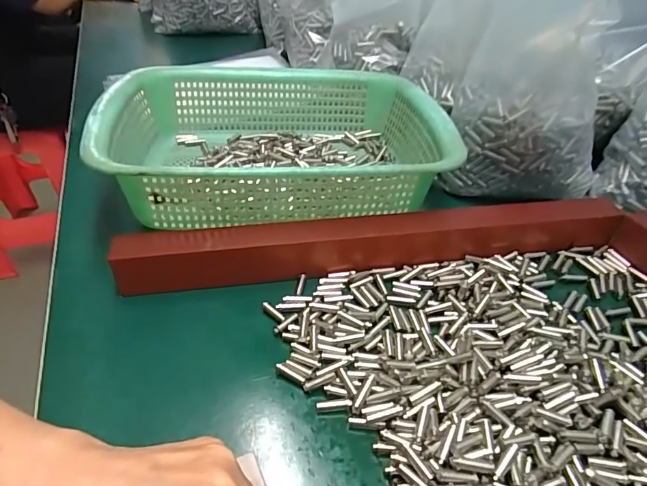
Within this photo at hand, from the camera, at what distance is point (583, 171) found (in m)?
0.411

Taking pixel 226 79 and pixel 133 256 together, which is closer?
pixel 133 256

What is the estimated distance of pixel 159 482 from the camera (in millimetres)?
175

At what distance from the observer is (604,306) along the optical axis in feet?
1.078

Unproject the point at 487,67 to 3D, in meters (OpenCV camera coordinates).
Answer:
(0.171, -0.183, 0.459)

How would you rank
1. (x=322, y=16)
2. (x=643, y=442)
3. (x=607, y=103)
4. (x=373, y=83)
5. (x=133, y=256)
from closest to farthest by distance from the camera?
(x=643, y=442) < (x=133, y=256) < (x=607, y=103) < (x=373, y=83) < (x=322, y=16)

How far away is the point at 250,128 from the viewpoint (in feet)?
1.657

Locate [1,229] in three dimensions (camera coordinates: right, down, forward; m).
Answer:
(-0.958, -0.040, 1.309)

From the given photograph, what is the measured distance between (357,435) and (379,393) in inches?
1.07

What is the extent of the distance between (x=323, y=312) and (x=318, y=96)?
0.926 ft

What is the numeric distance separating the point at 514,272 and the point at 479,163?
0.362ft

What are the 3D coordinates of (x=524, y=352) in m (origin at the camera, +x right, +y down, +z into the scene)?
(0.127, 0.069, 0.278)

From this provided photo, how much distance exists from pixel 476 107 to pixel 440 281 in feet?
0.542

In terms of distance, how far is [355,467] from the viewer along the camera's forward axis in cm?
24.1

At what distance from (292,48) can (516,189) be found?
1.365 ft

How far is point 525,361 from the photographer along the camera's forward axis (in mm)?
274

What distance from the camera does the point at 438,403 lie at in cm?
25.6

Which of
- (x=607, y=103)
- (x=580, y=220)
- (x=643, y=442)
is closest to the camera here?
(x=643, y=442)

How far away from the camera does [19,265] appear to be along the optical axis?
4.515 feet

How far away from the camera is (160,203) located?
0.333 m

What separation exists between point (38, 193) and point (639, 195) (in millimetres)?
1826

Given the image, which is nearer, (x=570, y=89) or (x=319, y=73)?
(x=570, y=89)

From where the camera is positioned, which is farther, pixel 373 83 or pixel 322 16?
pixel 322 16
